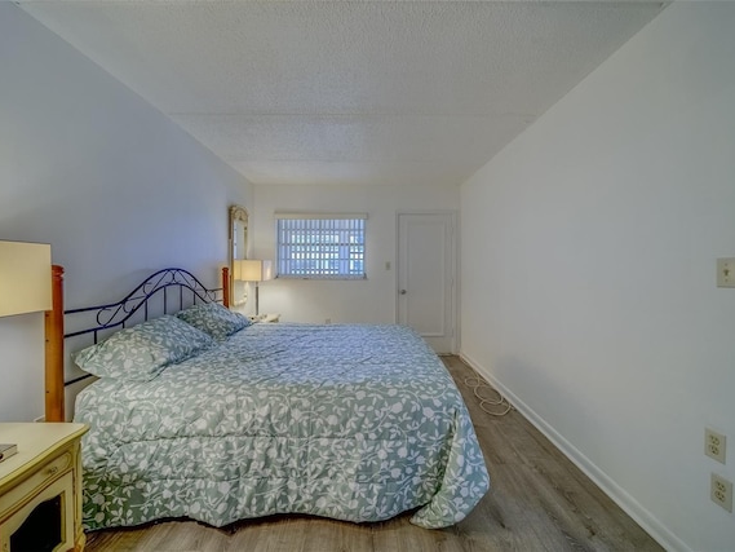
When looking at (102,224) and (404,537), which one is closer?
(404,537)

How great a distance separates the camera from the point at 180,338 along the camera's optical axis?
2.07 meters

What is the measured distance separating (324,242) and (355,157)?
1.57m

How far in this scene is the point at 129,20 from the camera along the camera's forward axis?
161 cm

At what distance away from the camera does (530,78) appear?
1.95 m

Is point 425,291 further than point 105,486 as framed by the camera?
Yes

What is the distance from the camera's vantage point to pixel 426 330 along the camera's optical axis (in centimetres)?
458

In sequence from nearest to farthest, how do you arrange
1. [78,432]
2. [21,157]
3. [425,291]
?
1. [78,432]
2. [21,157]
3. [425,291]

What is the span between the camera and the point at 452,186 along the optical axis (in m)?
4.50

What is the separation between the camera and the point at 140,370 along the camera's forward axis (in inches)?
67.3

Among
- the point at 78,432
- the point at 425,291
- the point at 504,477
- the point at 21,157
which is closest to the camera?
the point at 78,432

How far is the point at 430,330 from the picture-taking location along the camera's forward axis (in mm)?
4586

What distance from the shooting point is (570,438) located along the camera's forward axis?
6.74 feet

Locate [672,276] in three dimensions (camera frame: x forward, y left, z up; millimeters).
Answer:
(1365, -1386, 0)

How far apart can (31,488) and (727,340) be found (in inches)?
99.5

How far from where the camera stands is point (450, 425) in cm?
153

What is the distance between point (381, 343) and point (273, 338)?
3.03 ft

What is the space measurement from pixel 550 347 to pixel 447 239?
8.20ft

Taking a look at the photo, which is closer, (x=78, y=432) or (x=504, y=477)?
(x=78, y=432)

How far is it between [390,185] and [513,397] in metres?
3.11

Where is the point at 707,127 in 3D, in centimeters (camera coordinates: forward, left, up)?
(123, -140, 61)

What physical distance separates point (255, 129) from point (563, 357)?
3.04 m

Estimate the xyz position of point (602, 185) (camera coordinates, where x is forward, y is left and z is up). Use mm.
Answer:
(1792, -1390, 533)
